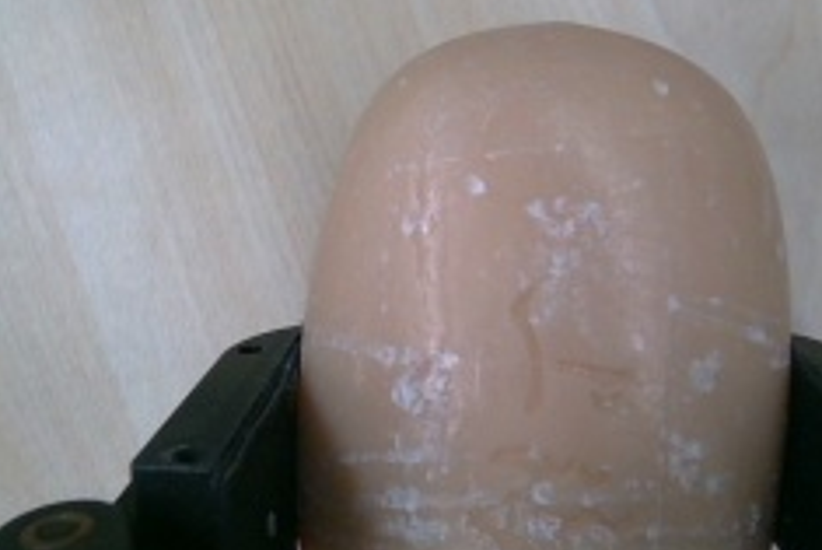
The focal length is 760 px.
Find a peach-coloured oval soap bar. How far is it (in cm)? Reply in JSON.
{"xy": [543, 387], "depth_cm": 7.1}
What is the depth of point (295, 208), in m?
0.15
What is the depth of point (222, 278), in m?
0.14
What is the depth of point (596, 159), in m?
0.07
